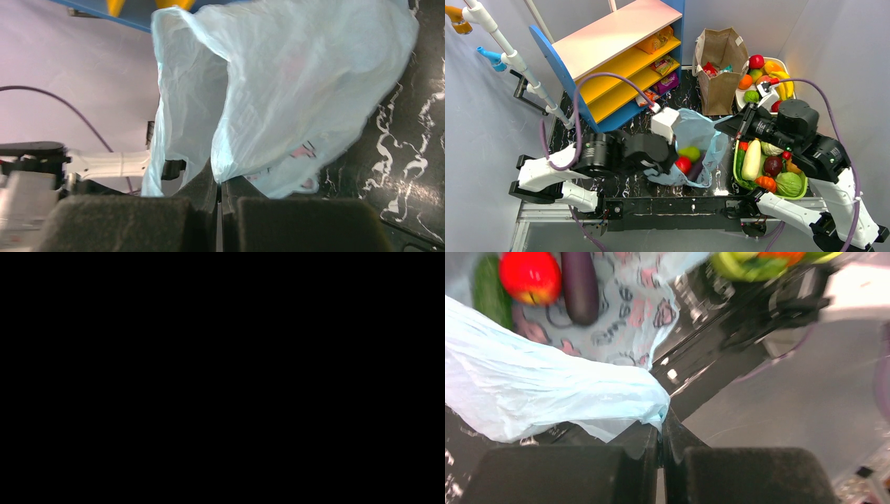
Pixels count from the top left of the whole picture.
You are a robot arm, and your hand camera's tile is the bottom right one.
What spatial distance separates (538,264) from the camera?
0.303 m

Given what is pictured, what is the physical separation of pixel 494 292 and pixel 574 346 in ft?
0.405

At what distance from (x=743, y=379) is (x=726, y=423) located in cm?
9.5

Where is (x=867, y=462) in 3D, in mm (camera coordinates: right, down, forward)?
(507, 203, 555)

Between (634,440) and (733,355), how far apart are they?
40.0 cm

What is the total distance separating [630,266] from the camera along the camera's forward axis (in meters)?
0.355

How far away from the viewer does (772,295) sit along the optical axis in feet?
1.171

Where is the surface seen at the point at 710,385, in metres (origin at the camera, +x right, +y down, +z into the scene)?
(0.092, 0.011, 0.443)

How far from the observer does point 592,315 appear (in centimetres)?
34.6

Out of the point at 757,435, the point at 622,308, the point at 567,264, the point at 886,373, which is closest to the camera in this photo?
the point at 567,264

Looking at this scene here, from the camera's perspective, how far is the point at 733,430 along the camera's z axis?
1.523 ft

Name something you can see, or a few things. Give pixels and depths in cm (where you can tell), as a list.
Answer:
- grocery bag [550,394]
- red fruit [529,276]: 30.1 cm
- purple eggplant [580,285]: 32.8 cm

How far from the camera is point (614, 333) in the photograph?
36.8 cm

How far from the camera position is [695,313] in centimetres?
42.3

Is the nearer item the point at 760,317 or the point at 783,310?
the point at 783,310

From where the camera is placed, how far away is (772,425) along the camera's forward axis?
484 millimetres

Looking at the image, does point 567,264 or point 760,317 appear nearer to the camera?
point 567,264

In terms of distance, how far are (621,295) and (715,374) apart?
0.225 m
